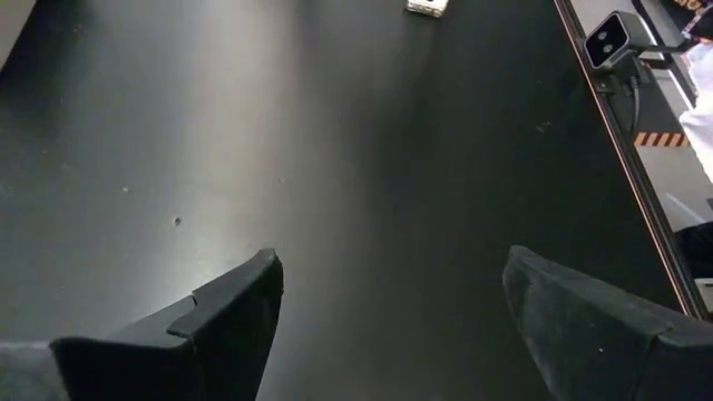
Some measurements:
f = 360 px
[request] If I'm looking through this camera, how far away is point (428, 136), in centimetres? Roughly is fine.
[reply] 32 centimetres
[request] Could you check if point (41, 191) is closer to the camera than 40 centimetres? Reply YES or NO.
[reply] YES
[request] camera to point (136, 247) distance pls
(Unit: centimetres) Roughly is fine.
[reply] 24 centimetres
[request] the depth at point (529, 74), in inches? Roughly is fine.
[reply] 15 inches
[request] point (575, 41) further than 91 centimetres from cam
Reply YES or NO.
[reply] NO
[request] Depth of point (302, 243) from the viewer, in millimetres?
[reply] 262 millimetres
